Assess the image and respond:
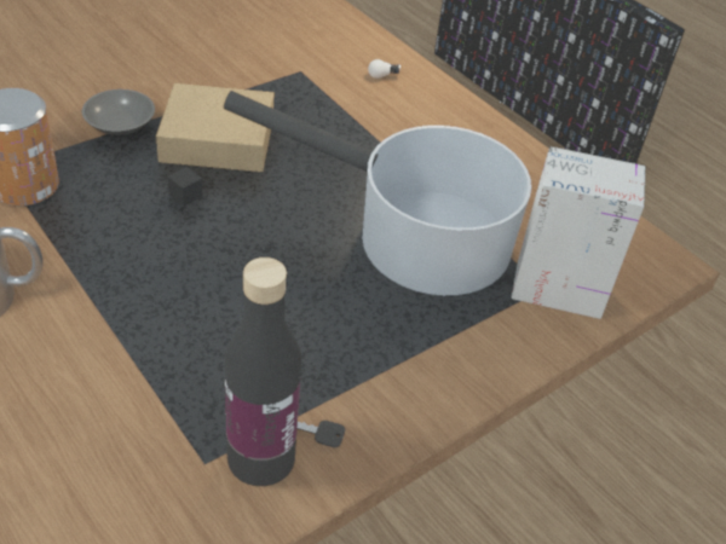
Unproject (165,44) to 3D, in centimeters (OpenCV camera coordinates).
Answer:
(-26.9, -31.1, 130.4)

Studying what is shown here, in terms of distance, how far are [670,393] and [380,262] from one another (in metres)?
1.340

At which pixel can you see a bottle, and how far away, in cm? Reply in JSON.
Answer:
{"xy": [263, 381], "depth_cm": 72.9}

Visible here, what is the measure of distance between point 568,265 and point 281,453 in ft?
1.163

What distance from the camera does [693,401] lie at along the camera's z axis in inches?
84.20

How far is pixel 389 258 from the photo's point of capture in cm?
100.3

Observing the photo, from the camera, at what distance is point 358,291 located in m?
1.003

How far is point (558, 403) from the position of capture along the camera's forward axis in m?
2.103

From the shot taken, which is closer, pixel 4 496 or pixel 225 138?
pixel 4 496

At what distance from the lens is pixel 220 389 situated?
897 mm

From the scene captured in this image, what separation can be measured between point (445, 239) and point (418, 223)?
0.108 feet

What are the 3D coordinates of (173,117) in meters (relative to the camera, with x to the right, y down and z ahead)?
(-0.222, -0.181, 1.124)

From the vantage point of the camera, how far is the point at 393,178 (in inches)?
42.72

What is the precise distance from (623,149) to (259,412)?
203.7cm

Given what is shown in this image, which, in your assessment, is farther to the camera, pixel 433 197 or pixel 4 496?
pixel 433 197

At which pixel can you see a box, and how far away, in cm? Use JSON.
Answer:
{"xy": [211, 129], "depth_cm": 111.3}

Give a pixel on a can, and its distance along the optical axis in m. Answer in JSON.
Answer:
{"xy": [16, 146], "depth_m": 0.991}

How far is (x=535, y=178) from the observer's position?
45.81 inches

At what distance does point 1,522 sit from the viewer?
78.2 centimetres
